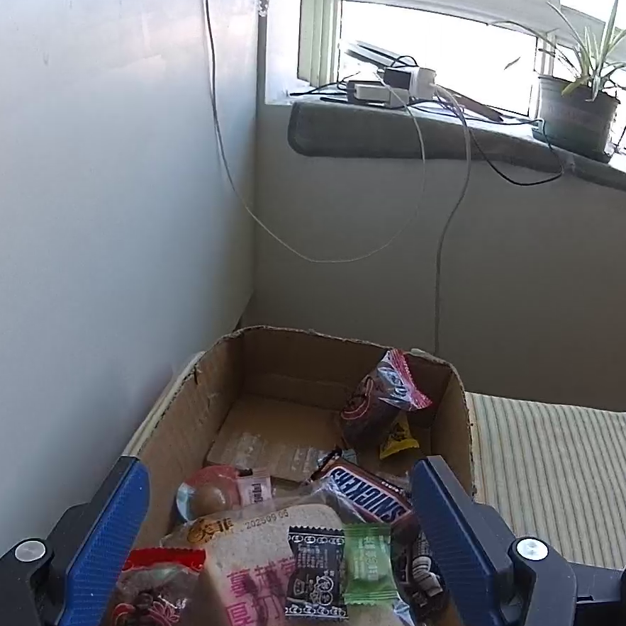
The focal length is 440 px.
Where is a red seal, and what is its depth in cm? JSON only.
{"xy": [382, 401], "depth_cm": 26.9}
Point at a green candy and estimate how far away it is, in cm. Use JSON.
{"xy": [369, 564], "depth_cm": 18.4}
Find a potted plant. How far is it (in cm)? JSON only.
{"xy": [580, 103], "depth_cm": 46.5}
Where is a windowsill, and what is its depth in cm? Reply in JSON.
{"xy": [384, 132], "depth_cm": 54.5}
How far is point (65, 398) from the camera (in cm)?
24.8
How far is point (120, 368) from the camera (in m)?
0.32
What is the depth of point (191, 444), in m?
0.27
